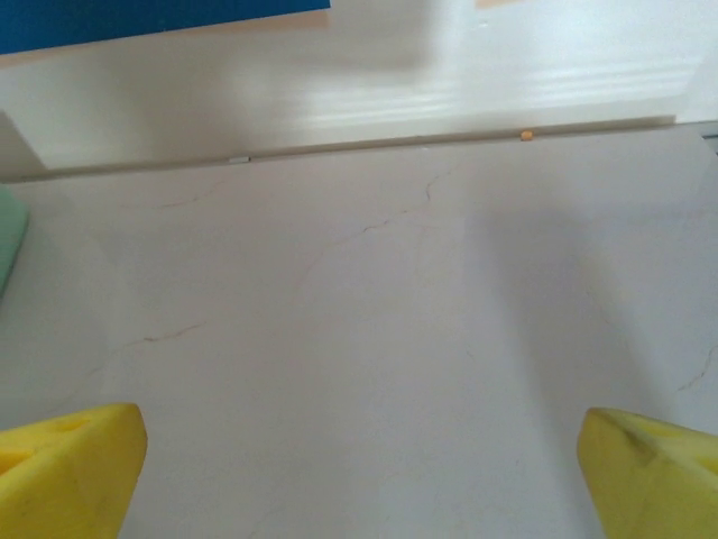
Prompt: In this photo, does the spot at 90,282 lie less than 90 cm from the point the shot was taken from? Answer yes or no.
Response: Yes

Prompt: does the spot at 610,438 exceed 5 cm in distance from the camera
Answer yes or no.
Response: Yes

Prompt: How far would I have to move to get from the spot at 281,378 to the spot at 610,438 in a straight line, in centimetres?
Response: 22.2 cm

Prompt: Would the spot at 581,48 be more than 20 cm from the camera in this shot? Answer yes or no.
Response: Yes

